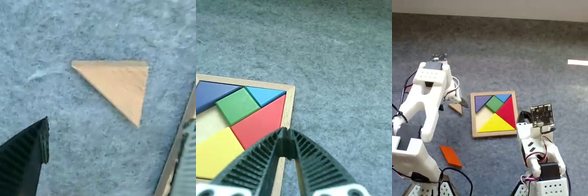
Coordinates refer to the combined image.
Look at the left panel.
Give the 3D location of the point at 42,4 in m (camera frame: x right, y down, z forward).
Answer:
(-0.024, -0.040, 0.117)

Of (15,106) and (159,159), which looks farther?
(159,159)

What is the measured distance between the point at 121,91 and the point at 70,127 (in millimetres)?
39

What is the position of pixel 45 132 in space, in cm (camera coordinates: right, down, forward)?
(-2.2, 1.5, 11.9)

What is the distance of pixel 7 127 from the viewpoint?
0.496ft

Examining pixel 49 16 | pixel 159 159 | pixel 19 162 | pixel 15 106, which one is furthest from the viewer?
pixel 159 159

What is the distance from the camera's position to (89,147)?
0.162 meters

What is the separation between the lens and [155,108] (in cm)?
14.9

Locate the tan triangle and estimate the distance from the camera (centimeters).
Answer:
[119,85], 13.0 centimeters

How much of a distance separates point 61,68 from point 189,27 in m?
0.060

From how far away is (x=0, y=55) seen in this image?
0.128 metres

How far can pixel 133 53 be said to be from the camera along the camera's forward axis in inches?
5.20

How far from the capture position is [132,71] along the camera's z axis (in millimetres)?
127

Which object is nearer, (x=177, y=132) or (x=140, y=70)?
(x=140, y=70)

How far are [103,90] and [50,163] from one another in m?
0.064

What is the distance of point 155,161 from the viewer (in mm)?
170

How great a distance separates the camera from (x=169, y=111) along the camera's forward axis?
0.151 meters

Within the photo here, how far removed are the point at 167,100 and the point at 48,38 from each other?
0.067 m
